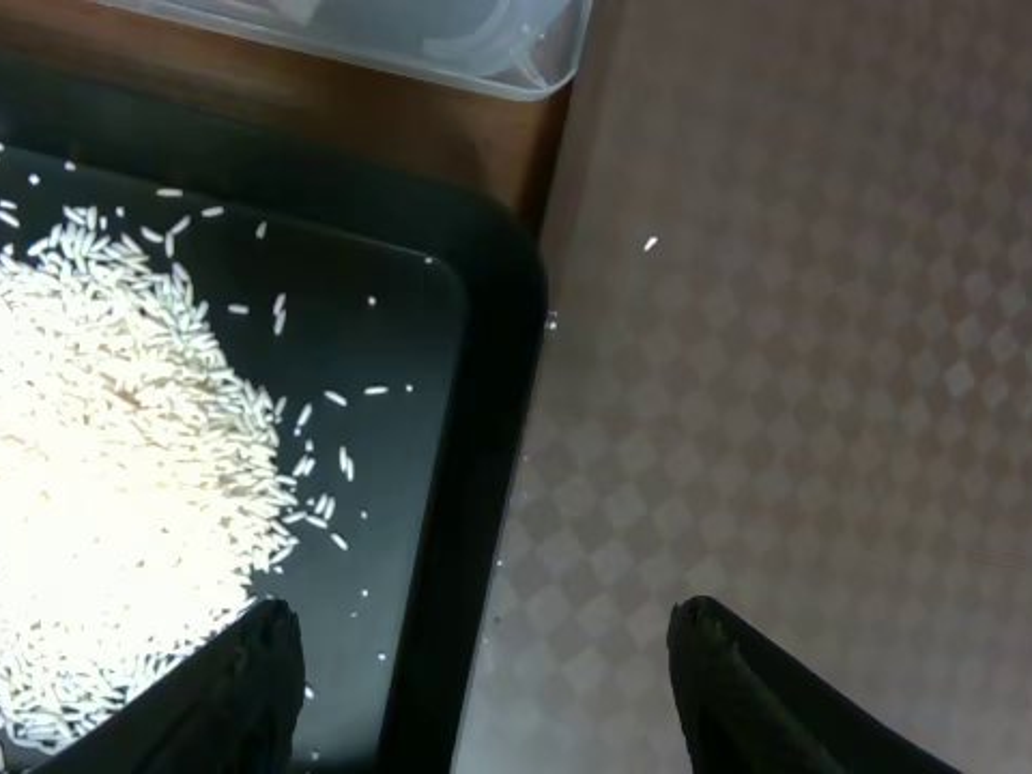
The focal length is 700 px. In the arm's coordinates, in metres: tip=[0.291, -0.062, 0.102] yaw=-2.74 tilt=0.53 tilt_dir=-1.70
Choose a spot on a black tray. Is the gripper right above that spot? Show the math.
Black tray: at (381, 235)
Going straight down, the gripper lands at: (366, 503)
Gap right in the image ≈ 0.003 m
Gap up in the image ≈ 0.076 m
Image right, in the arm's axes = (cos(yaw), sin(yaw)) = (cos(-2.74), sin(-2.74)) = (-0.920, -0.391)
Image up, in the arm's axes = (-sin(yaw), cos(yaw)) = (0.391, -0.920)
Move = gap right · image right + gap up · image up = 0.003 · (-0.920, -0.391) + 0.076 · (0.391, -0.920) = (0.027, -0.071) m
Target = tip + move = (0.291, -0.062) + (0.027, -0.071) = (0.318, -0.133) m
Length of the move = √(0.027² + (-0.071)²) = 0.076 m
Lined up (within 0.02 m)? 0.076 ≥ 0.02, so no
